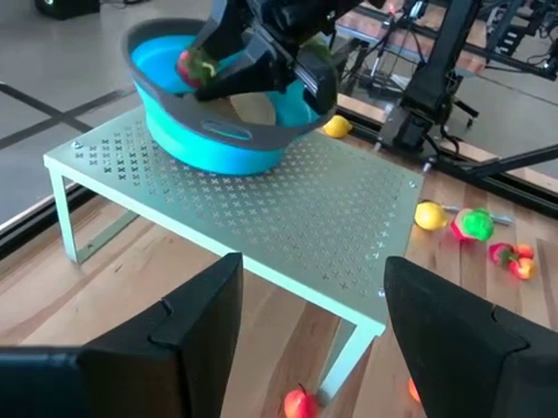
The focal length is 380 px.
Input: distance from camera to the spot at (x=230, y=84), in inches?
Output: 12.7 inches.
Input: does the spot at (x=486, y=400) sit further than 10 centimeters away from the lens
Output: No.
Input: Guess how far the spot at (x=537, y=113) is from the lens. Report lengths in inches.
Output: 130.8 inches.
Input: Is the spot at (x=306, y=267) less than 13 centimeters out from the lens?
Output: No.
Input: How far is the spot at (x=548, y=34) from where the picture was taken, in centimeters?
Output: 156.9 centimeters.
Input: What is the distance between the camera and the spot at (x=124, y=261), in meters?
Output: 0.445 meters.
